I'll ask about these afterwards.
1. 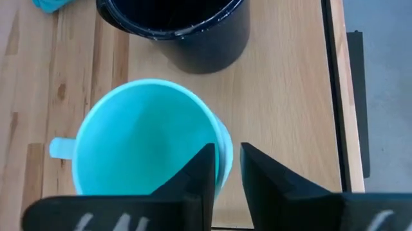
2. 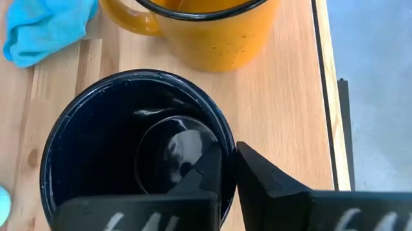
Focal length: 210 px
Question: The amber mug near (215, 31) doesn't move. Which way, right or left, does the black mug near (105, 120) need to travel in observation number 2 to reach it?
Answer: right

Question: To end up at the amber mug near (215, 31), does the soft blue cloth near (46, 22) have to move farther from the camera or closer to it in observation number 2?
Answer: closer

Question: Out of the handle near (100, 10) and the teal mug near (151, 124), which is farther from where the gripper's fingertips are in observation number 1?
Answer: handle

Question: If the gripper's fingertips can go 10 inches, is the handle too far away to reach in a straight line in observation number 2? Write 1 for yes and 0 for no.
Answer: 0

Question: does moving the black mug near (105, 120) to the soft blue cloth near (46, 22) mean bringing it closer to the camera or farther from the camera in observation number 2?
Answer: farther

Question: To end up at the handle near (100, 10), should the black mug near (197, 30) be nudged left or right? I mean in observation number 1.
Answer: left

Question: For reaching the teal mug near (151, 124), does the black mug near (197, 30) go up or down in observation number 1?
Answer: down

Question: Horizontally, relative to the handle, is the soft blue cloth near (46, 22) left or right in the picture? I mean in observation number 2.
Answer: left

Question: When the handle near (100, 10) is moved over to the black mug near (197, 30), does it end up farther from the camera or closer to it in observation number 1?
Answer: closer

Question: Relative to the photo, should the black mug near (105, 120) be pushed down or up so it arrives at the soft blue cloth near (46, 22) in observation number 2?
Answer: up

